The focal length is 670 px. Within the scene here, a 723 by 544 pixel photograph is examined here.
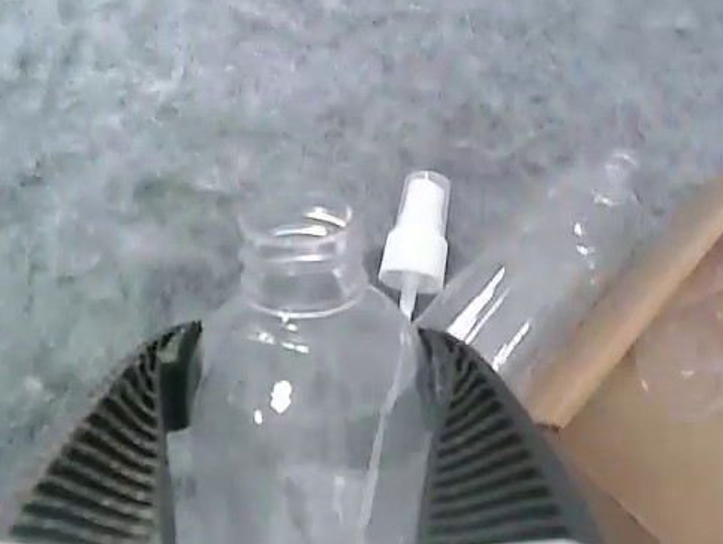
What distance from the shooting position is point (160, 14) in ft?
0.854

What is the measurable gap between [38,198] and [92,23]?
0.075m

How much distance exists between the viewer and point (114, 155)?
24.1cm

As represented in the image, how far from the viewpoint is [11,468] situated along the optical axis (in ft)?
0.683

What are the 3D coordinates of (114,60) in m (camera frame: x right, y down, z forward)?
(-0.094, -0.081, 0.252)

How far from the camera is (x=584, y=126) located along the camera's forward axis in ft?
0.917

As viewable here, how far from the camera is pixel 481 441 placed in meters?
0.104

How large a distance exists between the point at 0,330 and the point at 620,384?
20.7cm

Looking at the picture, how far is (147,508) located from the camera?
88mm

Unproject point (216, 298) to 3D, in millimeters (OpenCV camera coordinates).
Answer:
(-50, 9, 232)

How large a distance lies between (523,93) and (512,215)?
5.5 cm

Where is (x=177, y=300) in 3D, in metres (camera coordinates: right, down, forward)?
(-0.063, 0.010, 0.230)

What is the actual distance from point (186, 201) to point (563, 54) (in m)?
0.171

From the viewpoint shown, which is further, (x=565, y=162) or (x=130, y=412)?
(x=565, y=162)

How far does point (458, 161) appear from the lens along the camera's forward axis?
0.863ft

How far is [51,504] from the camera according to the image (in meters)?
0.084

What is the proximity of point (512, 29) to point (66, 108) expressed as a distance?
18.4 centimetres

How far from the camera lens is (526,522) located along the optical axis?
87 mm

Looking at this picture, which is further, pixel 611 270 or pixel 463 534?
pixel 611 270

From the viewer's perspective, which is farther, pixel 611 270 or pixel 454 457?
pixel 611 270

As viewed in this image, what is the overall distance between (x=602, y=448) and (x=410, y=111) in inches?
5.52
